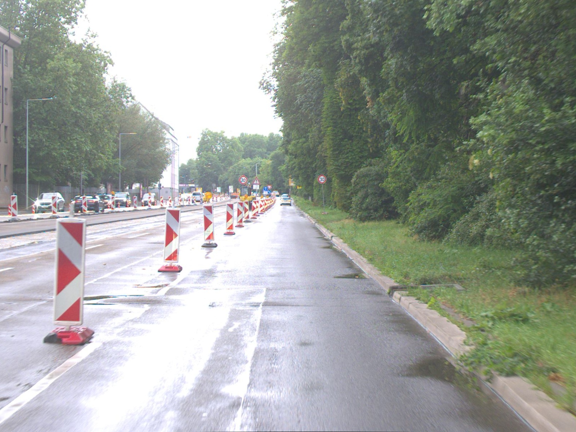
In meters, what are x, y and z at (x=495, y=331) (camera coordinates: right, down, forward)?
(2.16, 1.19, 12.86)

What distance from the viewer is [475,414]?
29.0ft

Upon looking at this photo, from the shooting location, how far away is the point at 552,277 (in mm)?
16184

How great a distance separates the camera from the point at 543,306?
14625mm

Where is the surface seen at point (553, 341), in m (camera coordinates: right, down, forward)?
(2.39, 1.12, 11.09)

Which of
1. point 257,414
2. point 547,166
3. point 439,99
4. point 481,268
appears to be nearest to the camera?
point 257,414

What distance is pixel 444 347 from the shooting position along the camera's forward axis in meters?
12.6

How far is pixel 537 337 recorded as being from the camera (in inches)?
449

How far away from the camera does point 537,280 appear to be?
16.0m

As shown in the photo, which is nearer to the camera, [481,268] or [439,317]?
[439,317]

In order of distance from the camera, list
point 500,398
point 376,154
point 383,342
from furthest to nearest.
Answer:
point 376,154 → point 383,342 → point 500,398

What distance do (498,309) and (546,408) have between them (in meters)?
6.38

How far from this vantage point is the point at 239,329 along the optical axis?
555 inches

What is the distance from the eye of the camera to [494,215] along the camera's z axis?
1051 inches

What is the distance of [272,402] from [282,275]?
44.9 feet

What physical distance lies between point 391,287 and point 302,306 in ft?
12.1

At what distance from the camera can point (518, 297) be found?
15931 mm

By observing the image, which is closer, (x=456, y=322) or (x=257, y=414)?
(x=257, y=414)

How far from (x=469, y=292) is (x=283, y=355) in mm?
6561

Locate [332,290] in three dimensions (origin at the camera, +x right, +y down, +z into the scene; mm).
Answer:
(726, 1214, 20313)

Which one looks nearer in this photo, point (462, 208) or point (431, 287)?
point (431, 287)

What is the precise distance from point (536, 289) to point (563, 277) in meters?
0.38

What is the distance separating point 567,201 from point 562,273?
2.02 metres
